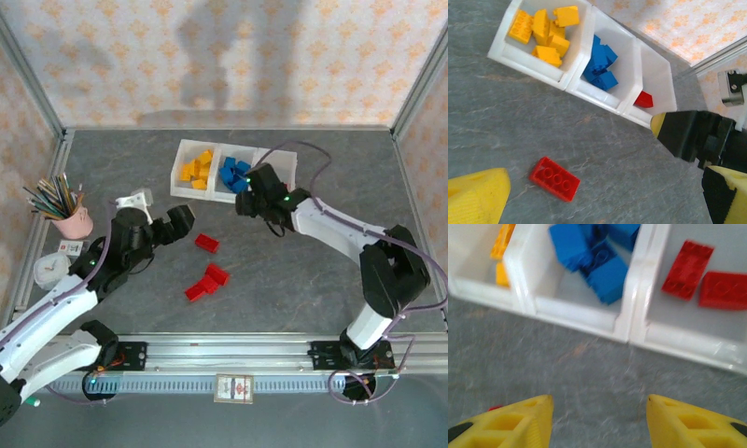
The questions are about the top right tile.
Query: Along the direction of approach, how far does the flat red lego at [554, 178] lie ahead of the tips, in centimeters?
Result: 12.7
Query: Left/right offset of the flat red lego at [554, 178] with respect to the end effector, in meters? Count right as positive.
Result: -0.068
